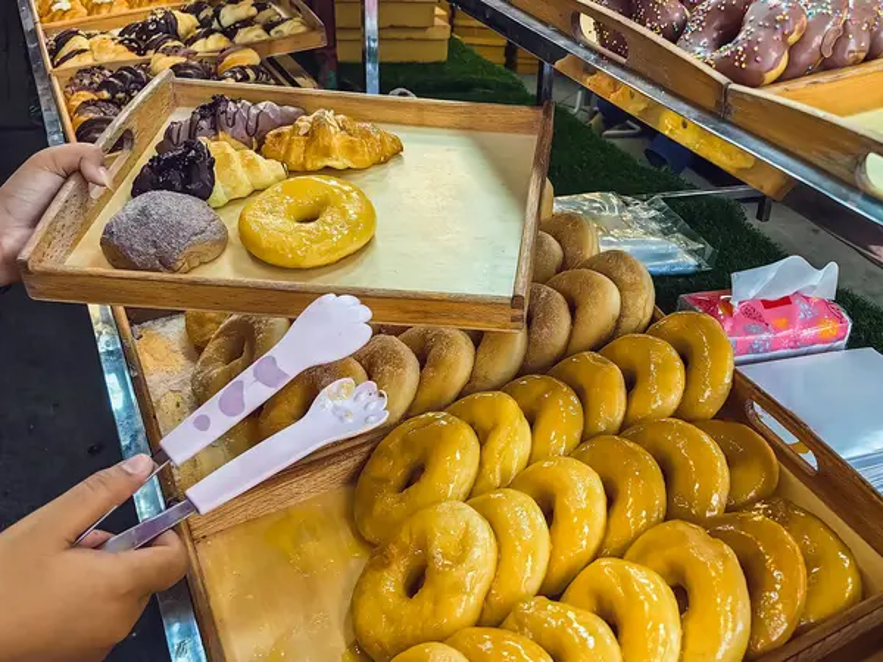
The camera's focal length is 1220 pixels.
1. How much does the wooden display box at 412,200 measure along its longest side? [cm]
35.9
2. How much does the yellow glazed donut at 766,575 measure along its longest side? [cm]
8.6
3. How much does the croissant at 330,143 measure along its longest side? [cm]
11.0
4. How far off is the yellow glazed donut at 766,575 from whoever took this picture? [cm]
78.2
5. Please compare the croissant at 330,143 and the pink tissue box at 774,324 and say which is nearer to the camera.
croissant
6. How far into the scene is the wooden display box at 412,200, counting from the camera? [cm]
94.1
